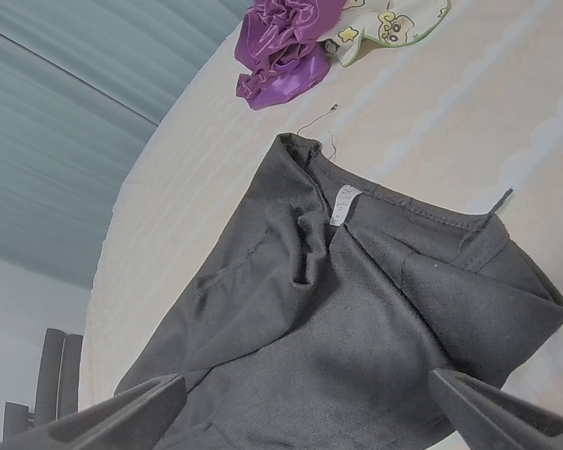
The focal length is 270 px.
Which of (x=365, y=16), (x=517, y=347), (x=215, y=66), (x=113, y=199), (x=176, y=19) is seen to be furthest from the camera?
(x=113, y=199)

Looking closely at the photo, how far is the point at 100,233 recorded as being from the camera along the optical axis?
1.85 m

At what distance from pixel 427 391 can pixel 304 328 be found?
0.08 metres

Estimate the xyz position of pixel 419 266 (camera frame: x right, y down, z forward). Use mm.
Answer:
(67, 19, 119)

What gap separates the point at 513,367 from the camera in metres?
0.07

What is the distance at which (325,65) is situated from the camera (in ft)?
0.94

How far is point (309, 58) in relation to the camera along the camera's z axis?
0.945 feet

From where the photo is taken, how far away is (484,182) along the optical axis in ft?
0.40

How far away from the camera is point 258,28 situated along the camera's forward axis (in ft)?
0.99

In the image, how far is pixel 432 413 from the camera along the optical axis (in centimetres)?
8.7

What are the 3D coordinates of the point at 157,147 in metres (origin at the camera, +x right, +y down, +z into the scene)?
(-0.464, -0.293, 0.942)

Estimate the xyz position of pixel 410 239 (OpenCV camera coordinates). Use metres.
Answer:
(0.068, 0.007, 0.131)

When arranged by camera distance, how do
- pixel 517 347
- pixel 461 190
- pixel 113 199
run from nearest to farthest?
pixel 517 347, pixel 461 190, pixel 113 199

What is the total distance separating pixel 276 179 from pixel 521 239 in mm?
186

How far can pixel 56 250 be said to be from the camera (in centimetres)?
177.1

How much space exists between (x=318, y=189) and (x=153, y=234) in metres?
0.40

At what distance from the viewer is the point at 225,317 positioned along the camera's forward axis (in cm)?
22.2

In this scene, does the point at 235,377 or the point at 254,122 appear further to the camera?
the point at 254,122

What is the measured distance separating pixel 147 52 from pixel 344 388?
172.8 centimetres

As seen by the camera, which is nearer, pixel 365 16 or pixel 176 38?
pixel 365 16

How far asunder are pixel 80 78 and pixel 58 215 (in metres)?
0.98

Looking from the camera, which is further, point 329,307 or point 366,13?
point 366,13

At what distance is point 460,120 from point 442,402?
0.539 feet
